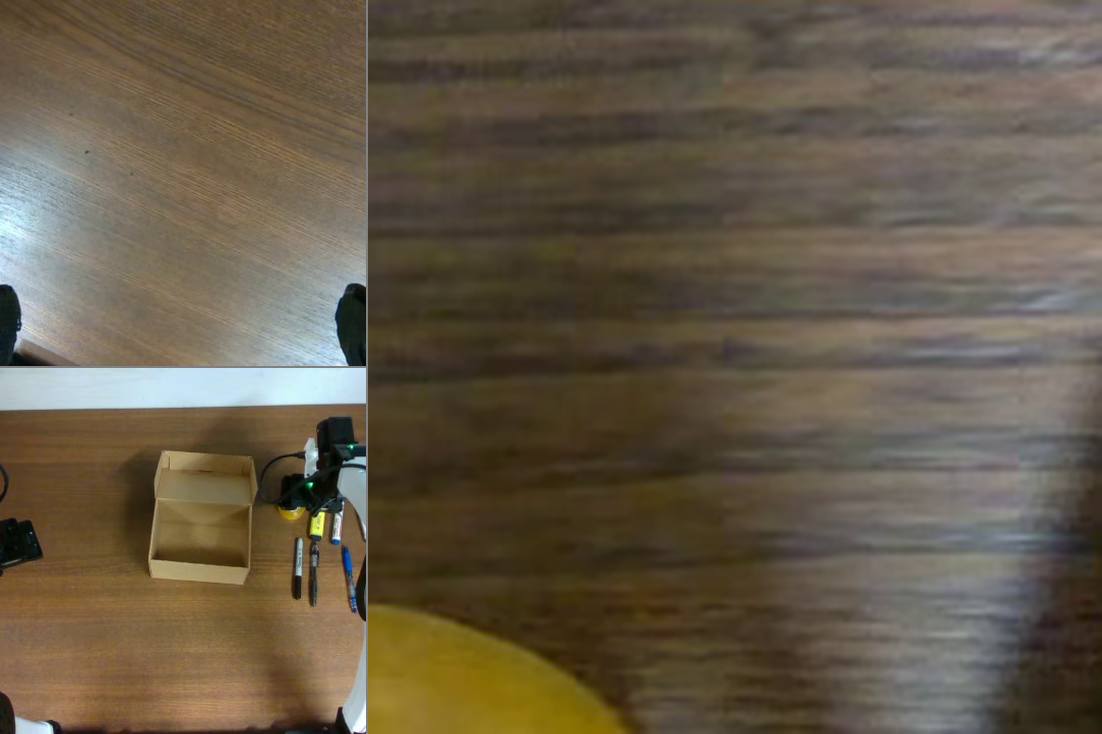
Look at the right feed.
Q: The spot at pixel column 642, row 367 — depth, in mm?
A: 107mm
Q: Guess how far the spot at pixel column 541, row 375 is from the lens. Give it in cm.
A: 10.6cm
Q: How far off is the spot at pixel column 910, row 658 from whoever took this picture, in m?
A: 0.110m
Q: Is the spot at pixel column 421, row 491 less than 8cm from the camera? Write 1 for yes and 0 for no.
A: 0
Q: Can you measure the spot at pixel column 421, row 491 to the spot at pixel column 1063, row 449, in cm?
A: 4.5cm
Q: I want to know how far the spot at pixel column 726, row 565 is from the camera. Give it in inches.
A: 4.3in
